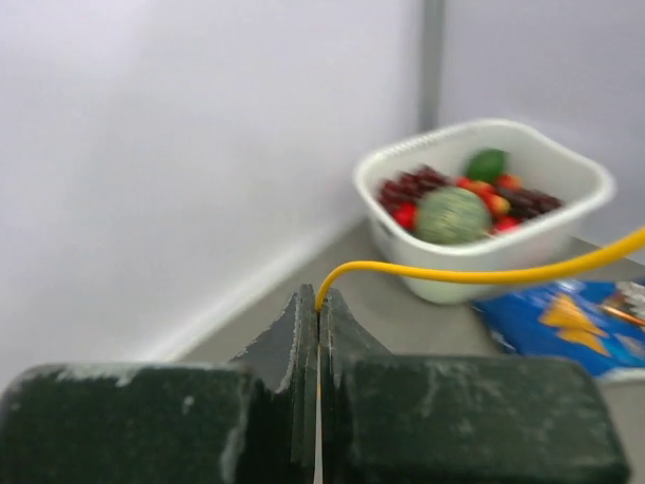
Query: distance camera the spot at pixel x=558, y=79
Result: about 65.8 cm
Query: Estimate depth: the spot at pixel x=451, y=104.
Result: about 83.0 cm
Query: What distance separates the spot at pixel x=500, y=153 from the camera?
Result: about 75.5 cm
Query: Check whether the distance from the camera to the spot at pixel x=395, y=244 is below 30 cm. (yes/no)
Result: no
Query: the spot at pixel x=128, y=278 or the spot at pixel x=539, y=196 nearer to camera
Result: the spot at pixel x=128, y=278
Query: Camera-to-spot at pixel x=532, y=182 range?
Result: about 73.8 cm
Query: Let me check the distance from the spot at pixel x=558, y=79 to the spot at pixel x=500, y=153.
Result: about 14.8 cm
